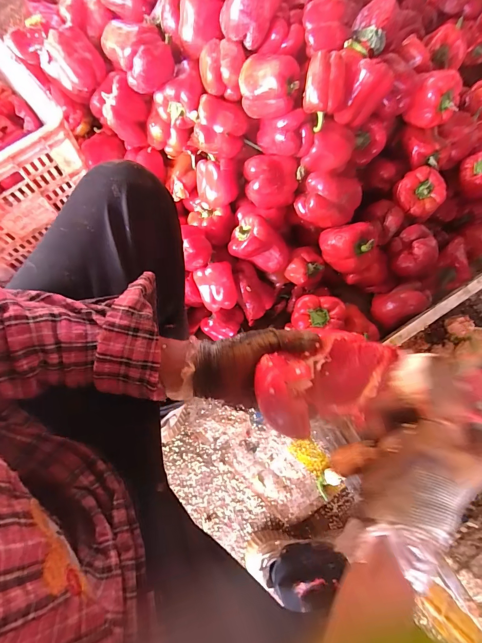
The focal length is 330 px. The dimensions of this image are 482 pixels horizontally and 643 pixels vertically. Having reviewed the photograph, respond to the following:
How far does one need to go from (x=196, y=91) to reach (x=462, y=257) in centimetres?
63.2

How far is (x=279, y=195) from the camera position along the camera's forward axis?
64.1 cm

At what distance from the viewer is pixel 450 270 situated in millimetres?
704

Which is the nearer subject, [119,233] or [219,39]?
[119,233]

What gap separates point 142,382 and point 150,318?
0.06m

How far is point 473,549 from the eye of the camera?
52.4cm

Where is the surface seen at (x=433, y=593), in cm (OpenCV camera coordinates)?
(33.1, 46.7, 56.8)

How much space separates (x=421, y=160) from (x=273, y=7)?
401 mm

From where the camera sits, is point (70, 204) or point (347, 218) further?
point (347, 218)

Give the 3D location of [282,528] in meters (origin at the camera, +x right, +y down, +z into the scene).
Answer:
(0.086, 0.425, 0.679)

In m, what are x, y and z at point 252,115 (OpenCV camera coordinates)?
(0.020, -0.372, 0.598)

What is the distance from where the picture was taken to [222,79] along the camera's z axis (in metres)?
0.58

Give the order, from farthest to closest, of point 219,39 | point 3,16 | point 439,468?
point 3,16
point 219,39
point 439,468

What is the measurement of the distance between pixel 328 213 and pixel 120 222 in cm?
42.5

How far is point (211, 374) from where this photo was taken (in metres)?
0.33

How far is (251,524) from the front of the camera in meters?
0.68

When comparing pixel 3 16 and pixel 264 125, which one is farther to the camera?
pixel 3 16

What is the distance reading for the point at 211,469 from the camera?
707mm

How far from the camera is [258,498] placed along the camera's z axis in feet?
2.26

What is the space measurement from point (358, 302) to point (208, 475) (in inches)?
20.75

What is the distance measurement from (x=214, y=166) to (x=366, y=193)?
348mm

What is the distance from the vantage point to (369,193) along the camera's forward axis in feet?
2.42

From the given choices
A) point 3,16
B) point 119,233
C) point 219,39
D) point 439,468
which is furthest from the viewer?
point 3,16
